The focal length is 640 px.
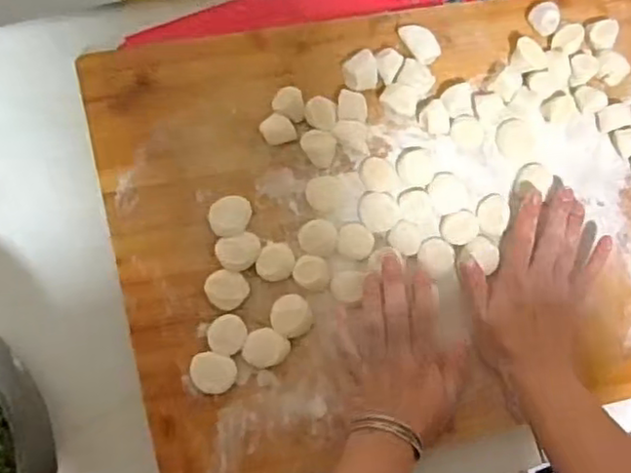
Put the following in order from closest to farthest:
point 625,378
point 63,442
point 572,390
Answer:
point 572,390 → point 625,378 → point 63,442

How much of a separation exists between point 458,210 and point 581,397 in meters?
0.18

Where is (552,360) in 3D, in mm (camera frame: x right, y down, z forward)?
(191, 100, 488)

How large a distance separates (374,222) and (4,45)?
0.33 meters

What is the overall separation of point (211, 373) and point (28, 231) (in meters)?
0.20

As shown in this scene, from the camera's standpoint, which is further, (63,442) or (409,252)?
(63,442)

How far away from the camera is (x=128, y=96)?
0.56 meters

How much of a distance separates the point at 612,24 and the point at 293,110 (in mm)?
282

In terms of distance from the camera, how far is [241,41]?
56.4cm

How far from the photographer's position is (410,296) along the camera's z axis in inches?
20.16

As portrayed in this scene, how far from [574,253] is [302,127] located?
250mm

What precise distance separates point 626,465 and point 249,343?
1.001ft

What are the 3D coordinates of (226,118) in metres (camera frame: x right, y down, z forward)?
(-0.068, -0.096, 0.559)

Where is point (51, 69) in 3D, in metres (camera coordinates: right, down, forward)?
(-0.210, -0.136, 0.595)

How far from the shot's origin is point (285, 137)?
0.54 metres

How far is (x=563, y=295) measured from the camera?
505 millimetres

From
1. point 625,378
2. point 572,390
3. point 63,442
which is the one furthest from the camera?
point 63,442

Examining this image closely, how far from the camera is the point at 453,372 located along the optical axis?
507mm

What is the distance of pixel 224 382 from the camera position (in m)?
0.54

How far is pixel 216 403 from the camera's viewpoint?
1.794 ft

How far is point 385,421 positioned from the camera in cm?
48.8

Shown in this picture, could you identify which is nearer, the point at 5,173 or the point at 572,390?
the point at 572,390

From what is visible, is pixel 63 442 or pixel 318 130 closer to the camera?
pixel 318 130
